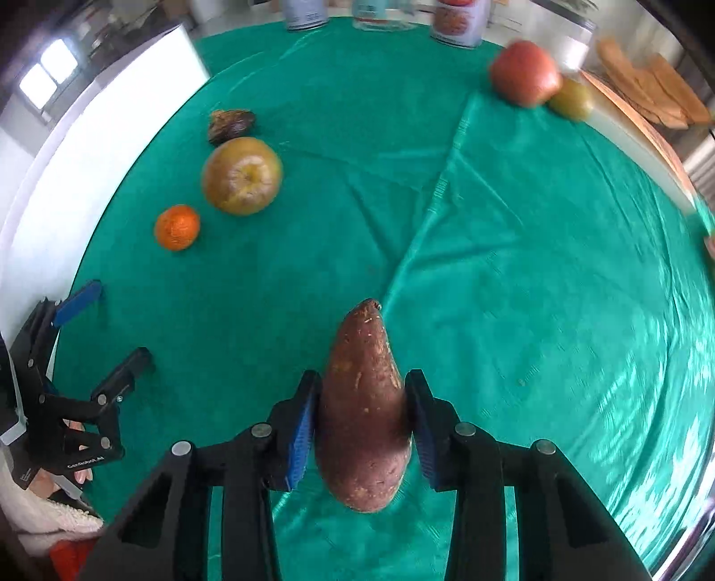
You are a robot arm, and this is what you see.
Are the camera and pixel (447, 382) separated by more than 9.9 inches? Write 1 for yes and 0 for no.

0

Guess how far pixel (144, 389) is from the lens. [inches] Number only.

5.4

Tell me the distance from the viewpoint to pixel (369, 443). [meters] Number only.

0.086

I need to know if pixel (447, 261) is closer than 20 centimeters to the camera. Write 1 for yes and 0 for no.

1

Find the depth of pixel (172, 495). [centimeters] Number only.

4.2

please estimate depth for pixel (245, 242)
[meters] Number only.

0.152

